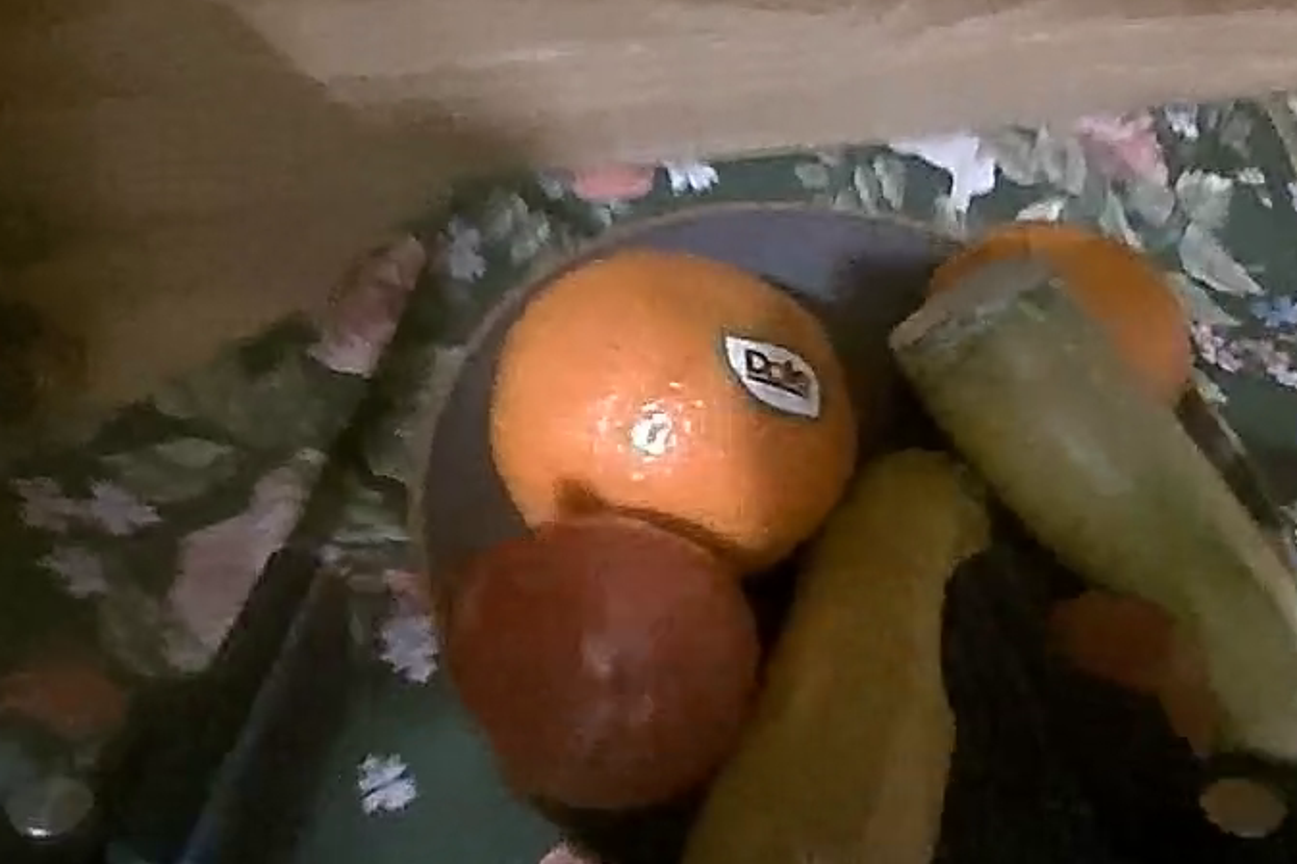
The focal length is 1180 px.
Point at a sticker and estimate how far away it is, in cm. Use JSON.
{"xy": [782, 378], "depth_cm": 20.1}
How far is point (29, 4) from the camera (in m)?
0.24
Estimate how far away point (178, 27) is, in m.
0.26
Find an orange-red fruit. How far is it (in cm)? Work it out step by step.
Position in the image: (601, 647)
Edge pixels: (474, 715), (747, 606)
Apparent size = √((747 − 474)² + (715 − 606)²) = 294 px
Actual size ≈ 4.4 cm
Depth = focal length × actual size ÷ apparent size = 1180 × 4.4 ÷ 294 = 17.7 cm
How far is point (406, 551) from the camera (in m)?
0.23
